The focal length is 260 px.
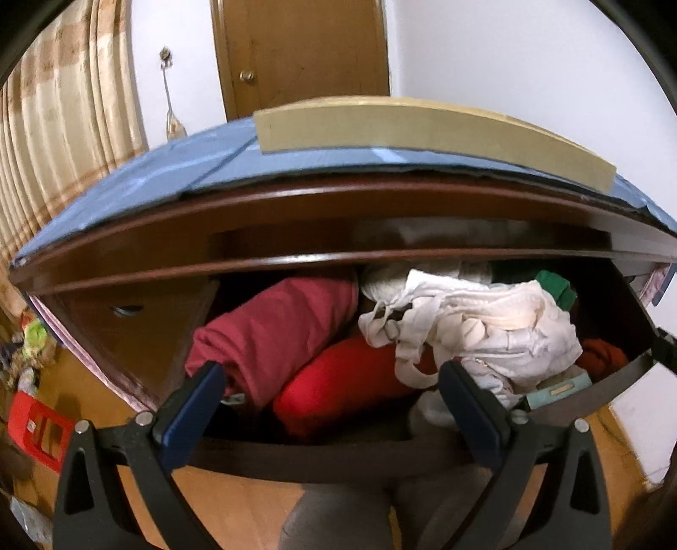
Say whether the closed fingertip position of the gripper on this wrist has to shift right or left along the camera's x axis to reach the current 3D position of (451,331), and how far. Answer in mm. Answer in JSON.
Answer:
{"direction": "right", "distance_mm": 67}

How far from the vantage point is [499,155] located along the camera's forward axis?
0.420 ft

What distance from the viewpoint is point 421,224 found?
0.128 metres

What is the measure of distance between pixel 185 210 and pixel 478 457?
0.531 feet

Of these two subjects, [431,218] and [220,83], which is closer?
[431,218]

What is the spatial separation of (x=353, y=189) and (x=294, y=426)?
0.399 feet

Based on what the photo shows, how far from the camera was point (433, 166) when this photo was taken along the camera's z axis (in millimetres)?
105

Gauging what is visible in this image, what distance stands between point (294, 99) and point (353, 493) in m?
1.420

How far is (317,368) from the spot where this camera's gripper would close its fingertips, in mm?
16

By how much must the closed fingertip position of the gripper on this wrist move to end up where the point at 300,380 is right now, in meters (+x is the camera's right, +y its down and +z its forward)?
(-0.016, 0.015, 0.004)

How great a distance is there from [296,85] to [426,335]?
4.349 feet

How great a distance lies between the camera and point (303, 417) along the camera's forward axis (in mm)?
125

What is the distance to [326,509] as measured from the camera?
0.207m

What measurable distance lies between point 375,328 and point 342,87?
53.91 inches

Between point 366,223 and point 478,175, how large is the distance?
6.6 cm

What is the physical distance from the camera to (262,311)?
0.455 feet

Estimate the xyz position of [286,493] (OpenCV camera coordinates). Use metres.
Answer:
(-0.119, 0.548, 0.525)

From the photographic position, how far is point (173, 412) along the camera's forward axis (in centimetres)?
6.8

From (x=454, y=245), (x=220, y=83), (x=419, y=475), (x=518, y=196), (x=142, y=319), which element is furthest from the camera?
(x=220, y=83)

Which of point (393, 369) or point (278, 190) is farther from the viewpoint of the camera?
point (393, 369)

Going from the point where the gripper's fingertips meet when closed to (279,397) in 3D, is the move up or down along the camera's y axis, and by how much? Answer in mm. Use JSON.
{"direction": "down", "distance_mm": 23}

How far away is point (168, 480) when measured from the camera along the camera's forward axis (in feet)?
0.138

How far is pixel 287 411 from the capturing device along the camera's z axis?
12.5cm

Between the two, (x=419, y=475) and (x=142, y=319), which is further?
(x=142, y=319)

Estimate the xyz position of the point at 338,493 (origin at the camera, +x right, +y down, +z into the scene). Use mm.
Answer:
(9, 244, 238)

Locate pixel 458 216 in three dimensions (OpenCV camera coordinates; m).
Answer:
(0.063, -0.036, 0.113)

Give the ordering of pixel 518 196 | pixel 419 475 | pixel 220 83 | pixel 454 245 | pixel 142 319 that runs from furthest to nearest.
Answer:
pixel 220 83 → pixel 142 319 → pixel 454 245 → pixel 518 196 → pixel 419 475
